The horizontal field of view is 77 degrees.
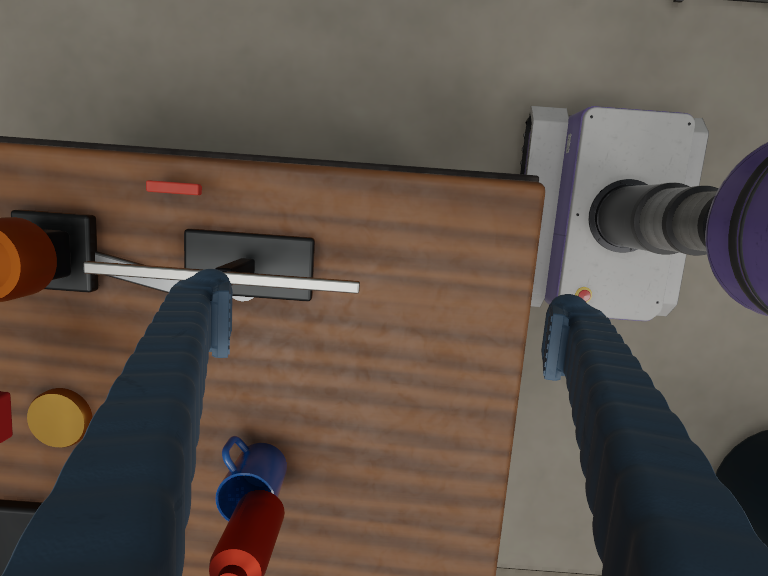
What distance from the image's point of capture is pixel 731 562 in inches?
3.10

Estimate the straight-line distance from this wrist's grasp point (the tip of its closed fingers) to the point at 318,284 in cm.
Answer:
33.3

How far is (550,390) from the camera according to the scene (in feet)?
5.409

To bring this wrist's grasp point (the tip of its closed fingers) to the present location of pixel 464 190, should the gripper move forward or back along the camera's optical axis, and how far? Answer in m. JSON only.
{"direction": "forward", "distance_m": 0.430}

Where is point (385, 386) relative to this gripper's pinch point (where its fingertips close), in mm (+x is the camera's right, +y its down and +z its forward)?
(0, 143, 487)

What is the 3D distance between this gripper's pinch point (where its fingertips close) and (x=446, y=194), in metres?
0.470

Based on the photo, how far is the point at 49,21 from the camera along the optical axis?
57.61 inches

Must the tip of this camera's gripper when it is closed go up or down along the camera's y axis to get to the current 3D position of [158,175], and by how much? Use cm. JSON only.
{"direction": "up", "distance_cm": 19.1}

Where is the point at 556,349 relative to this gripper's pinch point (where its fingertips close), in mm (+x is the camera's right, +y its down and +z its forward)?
(91, 14, -40)

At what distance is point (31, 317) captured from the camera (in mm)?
778

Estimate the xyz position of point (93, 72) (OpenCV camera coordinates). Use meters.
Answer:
(-0.898, -0.666, 1.487)

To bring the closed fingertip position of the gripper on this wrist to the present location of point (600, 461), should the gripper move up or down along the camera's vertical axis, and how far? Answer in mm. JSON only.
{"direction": "down", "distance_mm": 29}

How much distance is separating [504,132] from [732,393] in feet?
3.876

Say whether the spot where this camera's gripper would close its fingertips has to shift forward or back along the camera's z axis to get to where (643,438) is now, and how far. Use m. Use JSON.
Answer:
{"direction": "back", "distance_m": 0.181}

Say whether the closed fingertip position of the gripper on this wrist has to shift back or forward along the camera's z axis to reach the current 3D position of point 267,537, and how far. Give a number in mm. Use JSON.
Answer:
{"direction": "forward", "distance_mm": 337}

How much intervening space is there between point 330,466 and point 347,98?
1117mm

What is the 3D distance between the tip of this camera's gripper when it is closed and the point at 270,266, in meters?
0.474

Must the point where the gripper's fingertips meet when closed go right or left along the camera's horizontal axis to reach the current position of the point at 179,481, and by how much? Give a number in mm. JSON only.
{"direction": "left", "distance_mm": 44}

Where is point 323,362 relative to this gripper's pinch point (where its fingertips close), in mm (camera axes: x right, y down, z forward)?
(-101, 102, 482)

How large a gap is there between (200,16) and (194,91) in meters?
0.217
